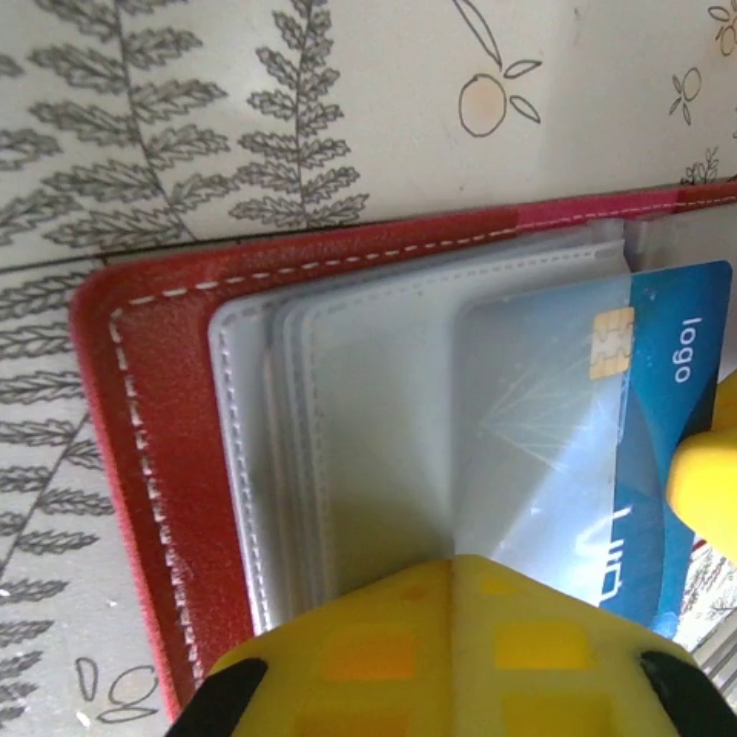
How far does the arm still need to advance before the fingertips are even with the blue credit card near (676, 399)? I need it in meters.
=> 0.024 m
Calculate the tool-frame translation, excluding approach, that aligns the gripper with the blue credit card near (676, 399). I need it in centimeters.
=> right: 4.0 cm / up: 2.0 cm
